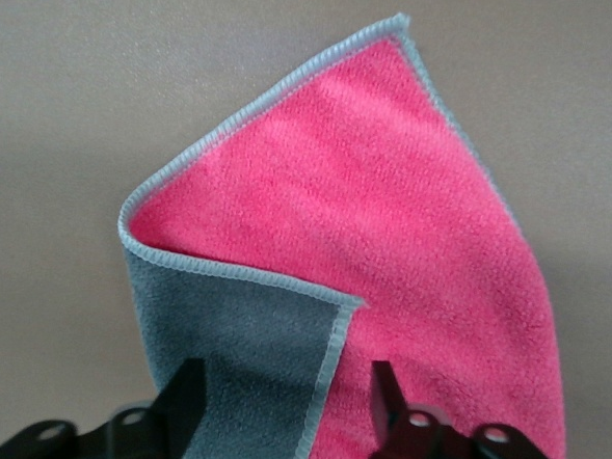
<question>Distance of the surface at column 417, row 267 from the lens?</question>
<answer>6.1 inches</answer>
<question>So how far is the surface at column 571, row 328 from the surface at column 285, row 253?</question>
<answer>4.7 inches</answer>
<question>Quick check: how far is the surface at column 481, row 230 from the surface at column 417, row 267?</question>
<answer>1.1 inches</answer>
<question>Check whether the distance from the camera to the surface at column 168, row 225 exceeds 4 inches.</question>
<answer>yep</answer>
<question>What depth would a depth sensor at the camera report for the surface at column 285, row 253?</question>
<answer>6.2 inches</answer>
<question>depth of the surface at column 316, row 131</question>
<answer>5.9 inches</answer>
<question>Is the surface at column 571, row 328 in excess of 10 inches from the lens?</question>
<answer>nope</answer>
